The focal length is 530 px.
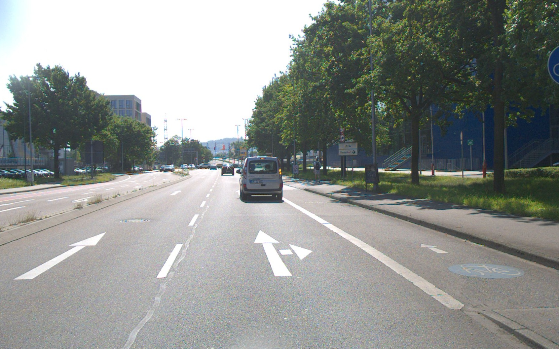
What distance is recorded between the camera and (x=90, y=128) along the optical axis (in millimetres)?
65653

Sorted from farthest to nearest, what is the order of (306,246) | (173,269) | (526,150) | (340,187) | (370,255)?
(526,150) > (340,187) > (306,246) > (370,255) > (173,269)

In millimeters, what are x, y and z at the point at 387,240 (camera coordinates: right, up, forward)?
(2071, -1215, 10269)

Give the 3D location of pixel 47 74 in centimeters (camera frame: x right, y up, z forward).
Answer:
(-2893, 1196, 6619)

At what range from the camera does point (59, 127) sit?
63.2m

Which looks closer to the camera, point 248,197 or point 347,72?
point 248,197

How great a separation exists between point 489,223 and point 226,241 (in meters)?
5.81

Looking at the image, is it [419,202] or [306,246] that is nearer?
[306,246]

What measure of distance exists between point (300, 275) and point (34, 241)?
6205 millimetres

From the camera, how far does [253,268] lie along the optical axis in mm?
7757

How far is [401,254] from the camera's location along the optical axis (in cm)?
882

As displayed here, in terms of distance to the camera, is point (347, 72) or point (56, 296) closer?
point (56, 296)

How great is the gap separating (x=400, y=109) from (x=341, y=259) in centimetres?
2475

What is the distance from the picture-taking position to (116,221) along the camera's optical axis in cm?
1440

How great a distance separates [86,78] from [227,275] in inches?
2598

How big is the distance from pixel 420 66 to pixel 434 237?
47.0ft

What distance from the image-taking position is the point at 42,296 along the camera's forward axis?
6.13 m

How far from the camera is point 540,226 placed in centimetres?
1078

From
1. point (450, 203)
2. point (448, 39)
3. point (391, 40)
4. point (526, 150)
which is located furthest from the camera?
point (526, 150)

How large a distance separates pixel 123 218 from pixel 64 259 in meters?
6.47

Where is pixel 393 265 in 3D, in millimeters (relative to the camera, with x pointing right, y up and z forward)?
(1661, -1267, 7778)

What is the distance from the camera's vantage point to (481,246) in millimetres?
9443

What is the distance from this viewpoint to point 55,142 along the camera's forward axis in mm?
68914
